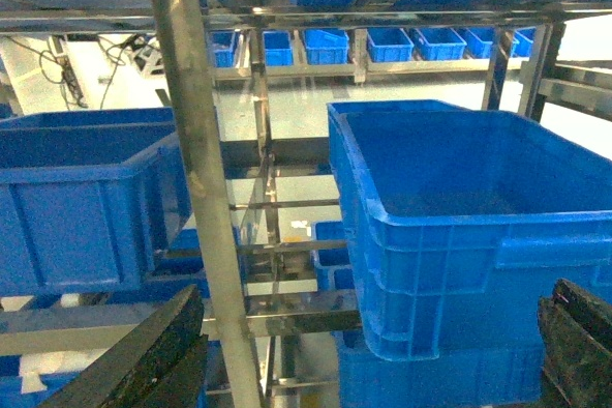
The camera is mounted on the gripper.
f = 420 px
* **fingertips → the crate located at column 486, row 237:** 287 millimetres
